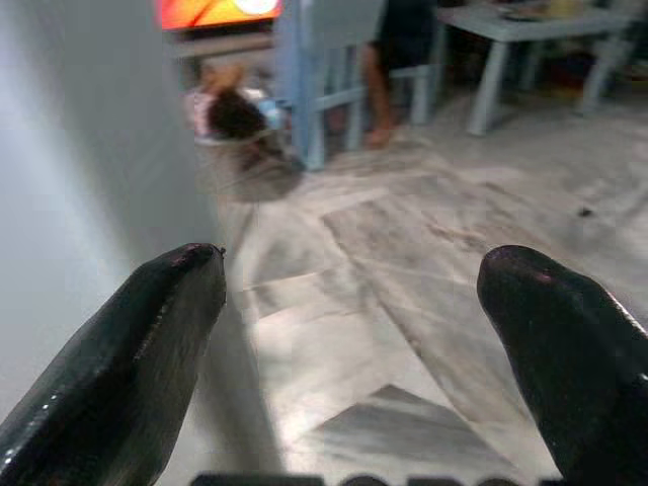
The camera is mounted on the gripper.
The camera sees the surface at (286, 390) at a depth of 923 millimeters.
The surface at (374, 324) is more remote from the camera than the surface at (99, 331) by 996 millimeters.
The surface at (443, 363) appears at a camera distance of 977 millimeters.
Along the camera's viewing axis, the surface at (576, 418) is 69 millimeters out.
